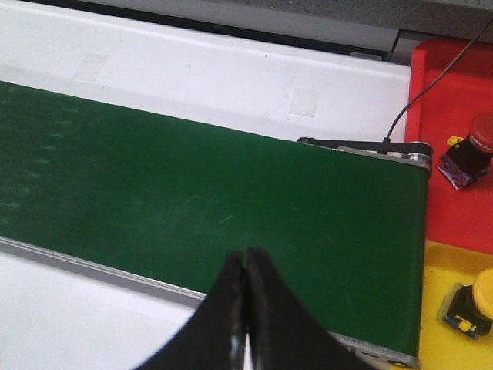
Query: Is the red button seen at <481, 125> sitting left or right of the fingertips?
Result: right
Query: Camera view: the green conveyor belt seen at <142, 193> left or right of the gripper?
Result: left
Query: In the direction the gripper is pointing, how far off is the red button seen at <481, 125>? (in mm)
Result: 230
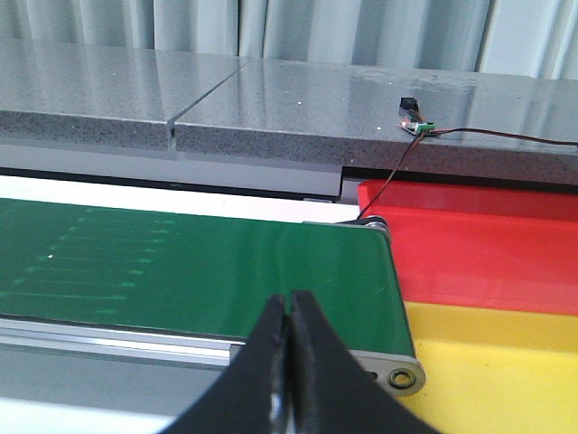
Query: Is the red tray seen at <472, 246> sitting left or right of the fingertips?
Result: right
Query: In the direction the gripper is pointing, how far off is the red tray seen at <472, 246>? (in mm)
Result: 368
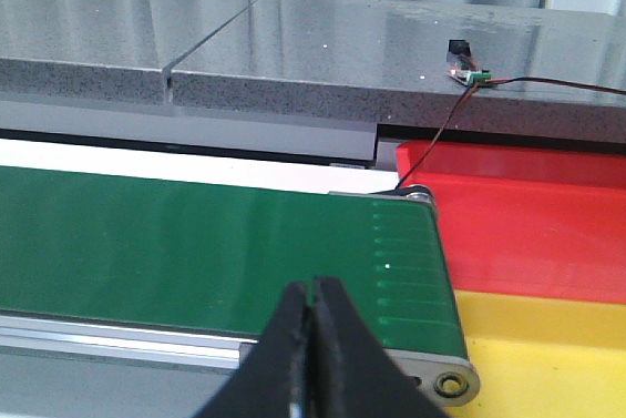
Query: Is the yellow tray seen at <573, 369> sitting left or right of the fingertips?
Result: right
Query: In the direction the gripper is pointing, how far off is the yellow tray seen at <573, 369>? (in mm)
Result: 184
